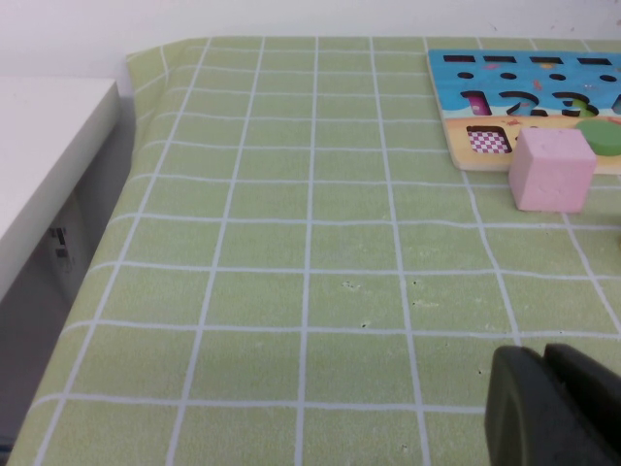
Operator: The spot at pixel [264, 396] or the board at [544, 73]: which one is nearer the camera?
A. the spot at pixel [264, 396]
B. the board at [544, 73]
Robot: A
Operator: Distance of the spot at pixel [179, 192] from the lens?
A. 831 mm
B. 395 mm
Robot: B
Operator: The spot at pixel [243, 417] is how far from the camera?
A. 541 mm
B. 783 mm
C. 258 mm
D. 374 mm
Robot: C
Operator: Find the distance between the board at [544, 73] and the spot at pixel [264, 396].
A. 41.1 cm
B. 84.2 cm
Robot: A
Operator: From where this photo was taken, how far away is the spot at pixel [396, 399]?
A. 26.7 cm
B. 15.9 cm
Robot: A
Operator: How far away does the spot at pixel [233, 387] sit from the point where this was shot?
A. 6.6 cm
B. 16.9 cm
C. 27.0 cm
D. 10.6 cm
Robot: C
